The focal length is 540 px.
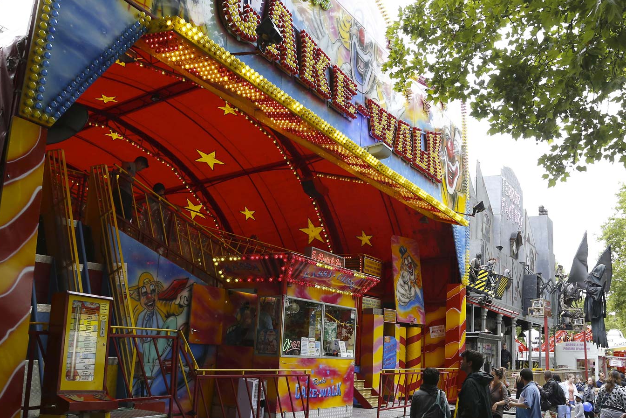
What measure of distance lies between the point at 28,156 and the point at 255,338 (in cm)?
571

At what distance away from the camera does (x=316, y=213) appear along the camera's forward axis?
15.8m

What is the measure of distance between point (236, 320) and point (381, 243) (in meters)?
6.66

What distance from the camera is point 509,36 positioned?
7997 millimetres

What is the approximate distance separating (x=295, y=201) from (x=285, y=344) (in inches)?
239

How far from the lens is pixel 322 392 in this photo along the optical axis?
10742 millimetres

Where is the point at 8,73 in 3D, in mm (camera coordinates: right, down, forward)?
(-3363, -1481, 6141)

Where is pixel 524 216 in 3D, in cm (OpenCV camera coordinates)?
(1136, 41, 2849)

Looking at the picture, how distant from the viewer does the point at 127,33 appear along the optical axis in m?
6.83

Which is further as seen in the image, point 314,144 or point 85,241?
point 314,144

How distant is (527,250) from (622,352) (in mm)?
37986

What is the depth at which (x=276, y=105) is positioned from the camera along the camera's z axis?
9.41 m

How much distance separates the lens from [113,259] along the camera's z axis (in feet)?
28.6

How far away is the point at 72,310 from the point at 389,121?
9.17 meters

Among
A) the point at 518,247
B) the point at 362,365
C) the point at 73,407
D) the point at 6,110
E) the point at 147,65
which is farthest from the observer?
the point at 518,247

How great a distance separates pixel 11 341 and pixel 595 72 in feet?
22.3

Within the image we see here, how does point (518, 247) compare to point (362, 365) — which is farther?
point (518, 247)

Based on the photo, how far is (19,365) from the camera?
544 cm

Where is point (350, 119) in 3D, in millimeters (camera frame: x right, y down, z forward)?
(794, -1859, 11335)

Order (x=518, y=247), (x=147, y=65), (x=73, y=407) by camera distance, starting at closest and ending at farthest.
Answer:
(x=73, y=407) → (x=147, y=65) → (x=518, y=247)

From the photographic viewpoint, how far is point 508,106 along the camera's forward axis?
7.72 metres

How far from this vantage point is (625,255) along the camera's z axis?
111ft

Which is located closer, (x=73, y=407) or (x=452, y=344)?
(x=73, y=407)
